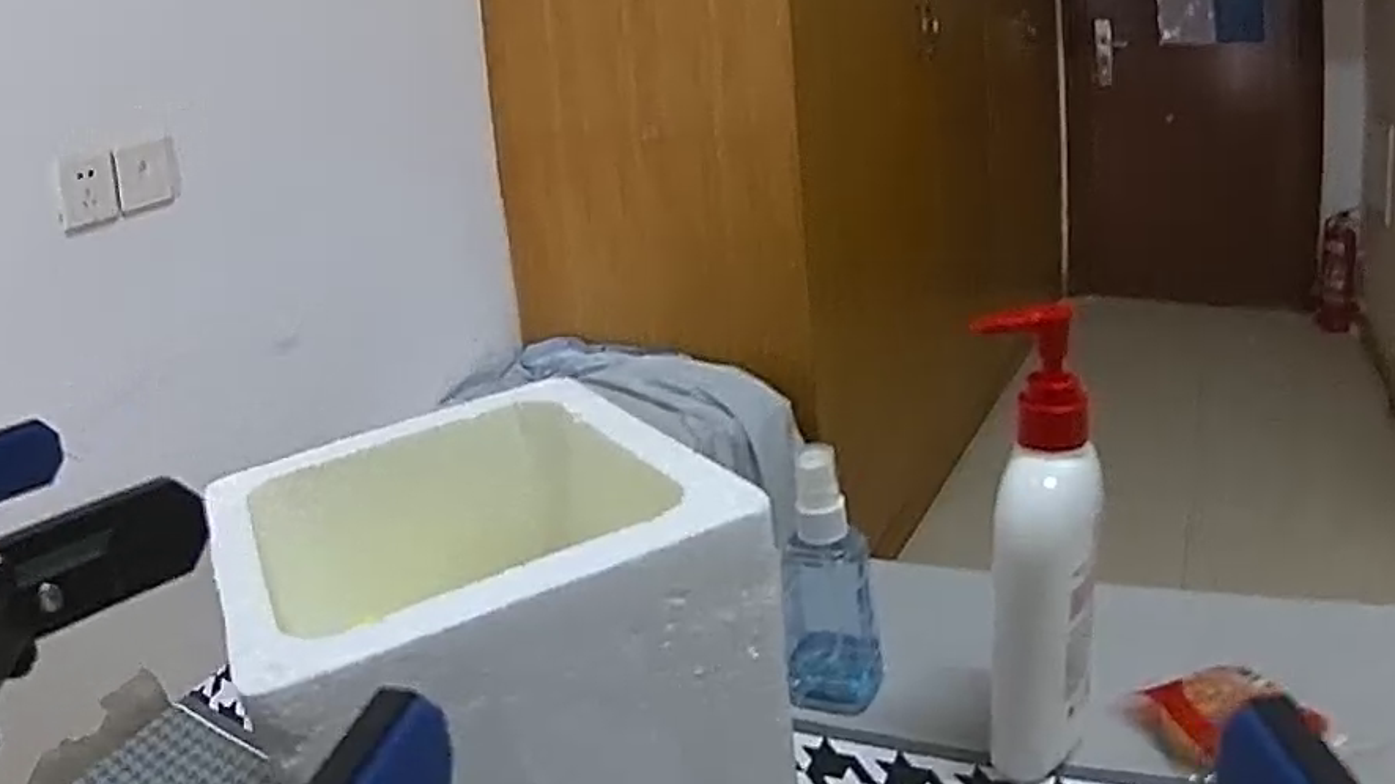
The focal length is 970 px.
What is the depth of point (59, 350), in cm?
88.3
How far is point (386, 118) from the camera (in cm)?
135.8
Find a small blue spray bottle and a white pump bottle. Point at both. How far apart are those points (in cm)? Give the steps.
Small blue spray bottle: pixel (832, 616), depth ≈ 43.6 cm
White pump bottle: pixel (1044, 600), depth ≈ 35.6 cm
Difference in the image plane ≈ 8.3 cm
Depth difference = 43.6 - 35.6 = 8.0 cm
Straight-line distance = √(difference in the image plane² + depth difference²) = √(8.3² + 8.0²) = 11.5 cm
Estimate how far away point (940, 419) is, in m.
2.274
